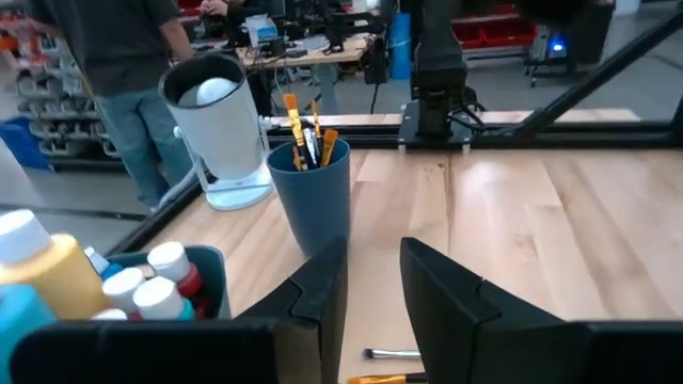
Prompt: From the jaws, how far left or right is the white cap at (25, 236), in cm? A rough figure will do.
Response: 21 cm left

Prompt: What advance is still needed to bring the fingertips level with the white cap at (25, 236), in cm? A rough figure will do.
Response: about 9 cm

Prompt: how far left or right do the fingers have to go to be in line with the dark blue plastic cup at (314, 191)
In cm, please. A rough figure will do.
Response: 4 cm left

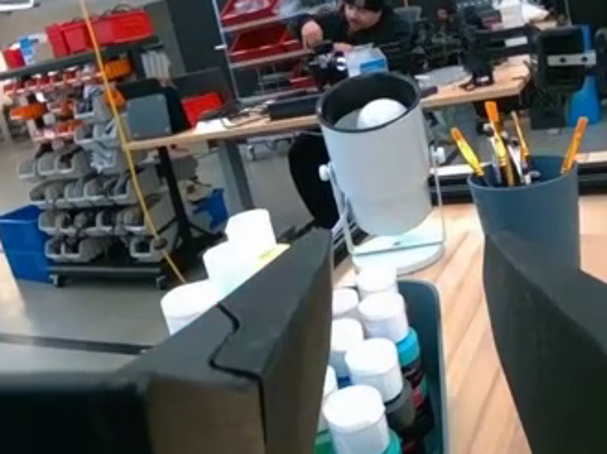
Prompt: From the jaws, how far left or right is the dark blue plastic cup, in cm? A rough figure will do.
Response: 12 cm right

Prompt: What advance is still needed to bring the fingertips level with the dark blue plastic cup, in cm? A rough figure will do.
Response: about 31 cm

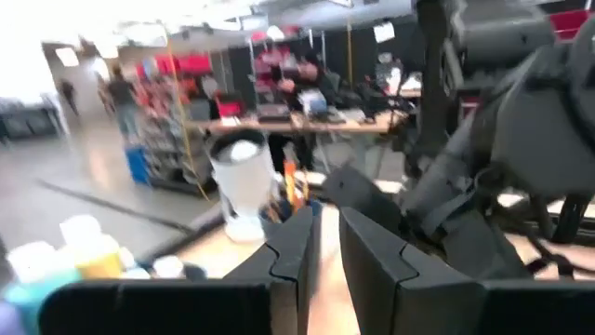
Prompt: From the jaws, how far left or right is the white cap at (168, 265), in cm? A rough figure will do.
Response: 16 cm left

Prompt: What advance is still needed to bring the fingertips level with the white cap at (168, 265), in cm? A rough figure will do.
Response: about 18 cm

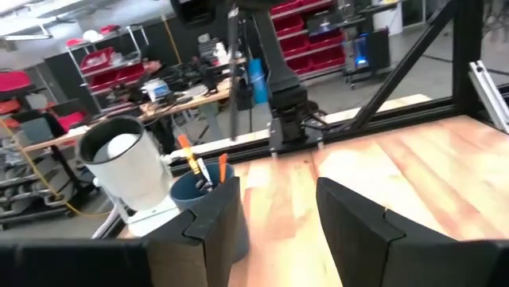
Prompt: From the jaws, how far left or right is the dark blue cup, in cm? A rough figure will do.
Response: 11 cm left

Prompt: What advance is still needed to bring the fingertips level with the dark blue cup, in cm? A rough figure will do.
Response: about 20 cm

